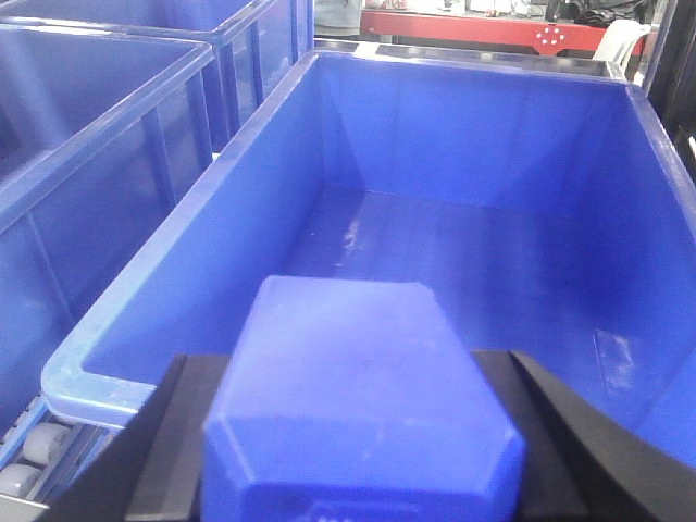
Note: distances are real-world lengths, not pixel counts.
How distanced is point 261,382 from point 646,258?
42.3cm

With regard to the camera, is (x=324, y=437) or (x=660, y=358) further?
(x=660, y=358)

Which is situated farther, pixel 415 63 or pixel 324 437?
pixel 415 63

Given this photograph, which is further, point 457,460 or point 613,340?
point 613,340

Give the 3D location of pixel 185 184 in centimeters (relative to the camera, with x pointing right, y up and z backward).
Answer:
(-18.5, 6.7, -61.4)

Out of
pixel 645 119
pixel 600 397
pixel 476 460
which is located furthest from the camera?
pixel 645 119

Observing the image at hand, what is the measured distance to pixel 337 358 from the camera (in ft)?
0.262

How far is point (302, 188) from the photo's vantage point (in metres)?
0.597

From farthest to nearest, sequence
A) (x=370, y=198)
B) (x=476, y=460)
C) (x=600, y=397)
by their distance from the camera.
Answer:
1. (x=370, y=198)
2. (x=600, y=397)
3. (x=476, y=460)

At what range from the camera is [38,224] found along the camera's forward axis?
40.1 centimetres

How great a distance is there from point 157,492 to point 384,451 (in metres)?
0.030

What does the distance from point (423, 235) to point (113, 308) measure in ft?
1.270

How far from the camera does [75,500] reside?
67 mm

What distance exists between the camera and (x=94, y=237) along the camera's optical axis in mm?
468

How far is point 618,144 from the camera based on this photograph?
0.531 m

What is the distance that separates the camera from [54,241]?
0.422 metres

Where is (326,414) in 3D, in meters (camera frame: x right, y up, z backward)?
(-0.003, -0.021, -0.066)

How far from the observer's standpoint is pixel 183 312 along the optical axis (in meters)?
0.361

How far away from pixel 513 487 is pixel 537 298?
502mm

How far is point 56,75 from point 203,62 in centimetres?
23.1

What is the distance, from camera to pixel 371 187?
2.229ft

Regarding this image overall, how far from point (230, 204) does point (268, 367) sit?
348 mm

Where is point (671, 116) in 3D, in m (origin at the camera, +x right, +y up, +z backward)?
(0.461, 0.181, -0.776)
